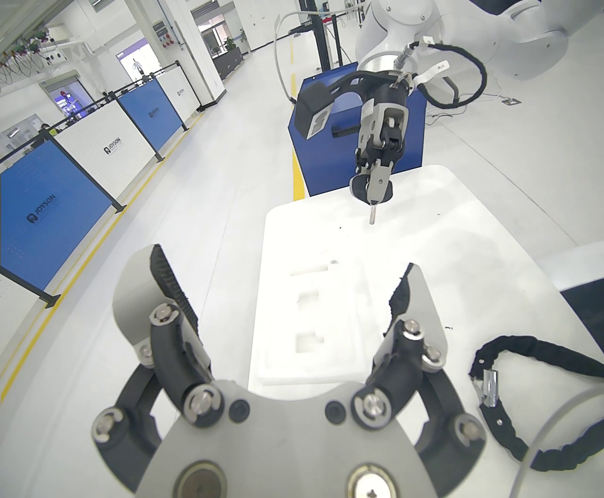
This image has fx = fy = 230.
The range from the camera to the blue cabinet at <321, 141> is 0.74 m.
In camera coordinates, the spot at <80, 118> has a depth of 2.71 m.
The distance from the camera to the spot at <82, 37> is 4.49 m.
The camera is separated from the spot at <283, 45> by 5.89 m.
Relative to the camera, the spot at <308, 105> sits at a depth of 0.25 m.
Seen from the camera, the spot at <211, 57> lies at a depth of 5.15 m.
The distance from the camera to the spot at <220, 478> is 0.05 m.
